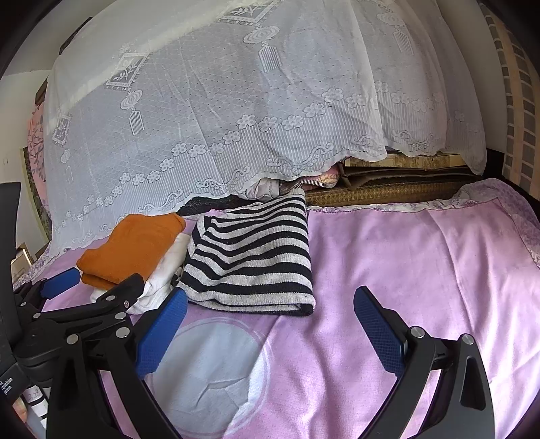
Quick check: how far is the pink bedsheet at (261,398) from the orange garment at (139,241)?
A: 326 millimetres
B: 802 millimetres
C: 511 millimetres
A
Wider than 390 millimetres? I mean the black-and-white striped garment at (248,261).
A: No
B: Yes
A
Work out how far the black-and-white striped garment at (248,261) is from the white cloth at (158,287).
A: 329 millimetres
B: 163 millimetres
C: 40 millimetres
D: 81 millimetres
B
